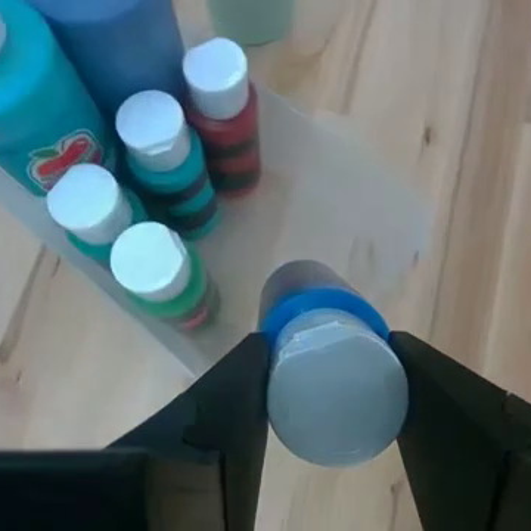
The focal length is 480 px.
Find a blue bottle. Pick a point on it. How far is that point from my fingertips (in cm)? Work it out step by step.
Where the fingertips would meet: at (336, 353), depth ≈ 11.0 cm
Blue bottle: at (162, 142), depth ≈ 19.0 cm
Forward = object depth - fingertip depth = 19.0 - 11.0 = 8.0 cm
Right of the fingertips ≈ -6.1 cm
Down from the fingertips ≈ -7.0 cm
Total distance = sqrt(forward^2 + right^2 + down^2) = sqrt(8.0^2 + (-6.1)^2 + (-7.0)^2) = 12.3 cm
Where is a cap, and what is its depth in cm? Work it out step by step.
Location: (216, 59)
Edge pixels: (208, 42), (229, 117)
Size in pixels = sqrt((229 - 208)^2 + (117 - 42)^2) = 78 px
Actual size ≈ 3.1 cm
Distance from the camera = focal length * actual size / size in pixels = 480 * 3.1 / 78 = 19.1 cm
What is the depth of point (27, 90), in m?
0.153
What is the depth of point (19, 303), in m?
0.268
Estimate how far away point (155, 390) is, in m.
0.258
